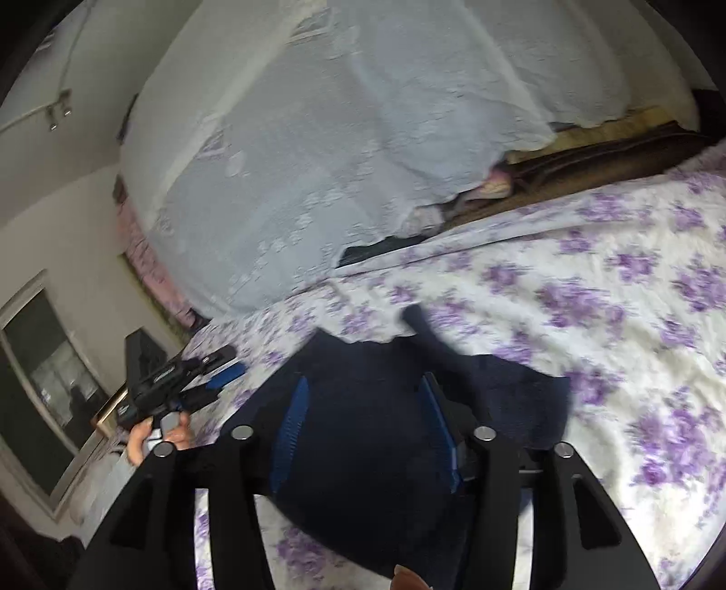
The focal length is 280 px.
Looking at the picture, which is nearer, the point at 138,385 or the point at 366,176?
the point at 138,385

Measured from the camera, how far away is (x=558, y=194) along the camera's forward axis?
378mm

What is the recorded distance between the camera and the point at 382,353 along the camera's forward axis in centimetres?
32.8

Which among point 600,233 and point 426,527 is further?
point 600,233

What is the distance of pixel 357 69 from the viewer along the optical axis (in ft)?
1.375

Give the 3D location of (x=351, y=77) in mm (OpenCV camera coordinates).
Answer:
(-29, -482, 436)

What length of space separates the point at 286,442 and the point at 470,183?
0.532 metres

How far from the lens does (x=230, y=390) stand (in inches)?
18.60

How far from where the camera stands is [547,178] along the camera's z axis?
39.7 centimetres

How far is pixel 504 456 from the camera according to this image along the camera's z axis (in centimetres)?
6.5

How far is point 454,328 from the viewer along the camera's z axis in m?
0.301

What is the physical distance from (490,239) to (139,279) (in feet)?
6.716

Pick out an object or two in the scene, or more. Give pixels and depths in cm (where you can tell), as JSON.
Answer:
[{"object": "window", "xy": [41, 376]}, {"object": "floral bedsheet", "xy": [591, 318], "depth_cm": 18.2}]

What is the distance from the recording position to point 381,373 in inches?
11.70

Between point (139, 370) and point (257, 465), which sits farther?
point (139, 370)

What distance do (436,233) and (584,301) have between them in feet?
1.372

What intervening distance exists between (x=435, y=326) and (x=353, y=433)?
0.514 ft

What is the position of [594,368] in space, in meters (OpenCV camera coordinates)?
(0.169, 0.044, 0.151)
